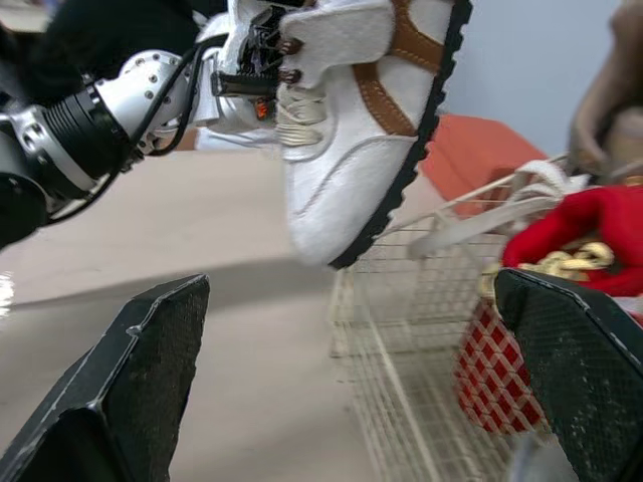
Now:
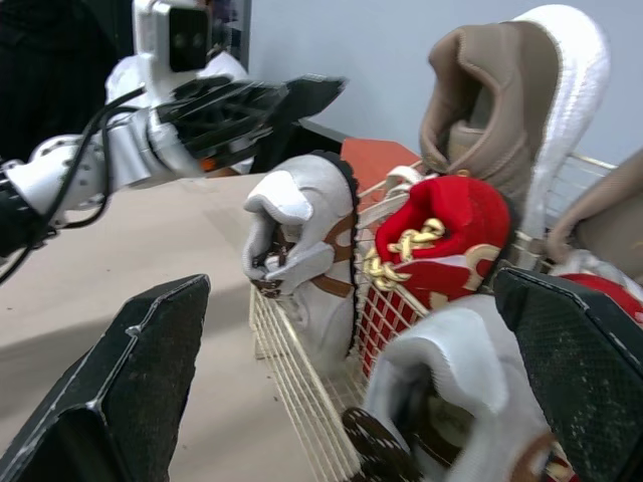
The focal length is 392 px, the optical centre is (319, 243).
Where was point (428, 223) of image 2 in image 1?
[588, 248]
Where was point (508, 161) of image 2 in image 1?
out of view
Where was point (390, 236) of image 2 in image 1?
[523, 254]
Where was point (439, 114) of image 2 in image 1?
[606, 99]
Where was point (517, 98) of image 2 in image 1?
out of view
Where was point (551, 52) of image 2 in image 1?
out of view
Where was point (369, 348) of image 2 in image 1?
[472, 382]
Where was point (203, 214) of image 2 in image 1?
[285, 186]
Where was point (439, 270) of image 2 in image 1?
hidden
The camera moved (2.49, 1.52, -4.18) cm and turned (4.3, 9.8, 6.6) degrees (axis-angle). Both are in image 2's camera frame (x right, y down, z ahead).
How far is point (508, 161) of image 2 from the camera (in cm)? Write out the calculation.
In image 1: out of view, so can't triangulate
Depth by eye ≈ 25.3 cm
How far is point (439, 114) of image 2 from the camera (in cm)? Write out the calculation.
In image 1: (606, 99)
Lens distortion: too large to triangulate
Depth by eye ≈ 29.0 cm
